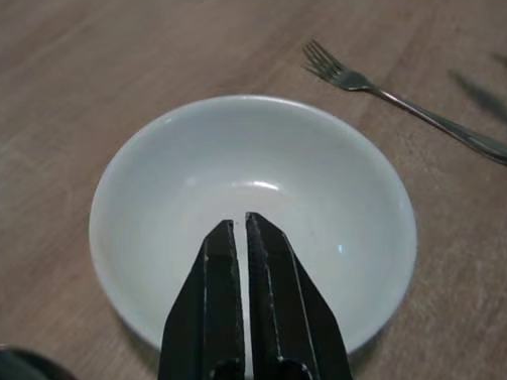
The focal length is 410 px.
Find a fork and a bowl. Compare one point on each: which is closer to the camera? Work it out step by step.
Fork: pixel (323, 65), depth ≈ 33.5 cm
Bowl: pixel (222, 157), depth ≈ 24.3 cm
Compare the depths: 24.3 < 33.5
Closer to the camera: bowl
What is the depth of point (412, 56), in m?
0.341
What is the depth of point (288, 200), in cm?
23.8
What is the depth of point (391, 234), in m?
0.206
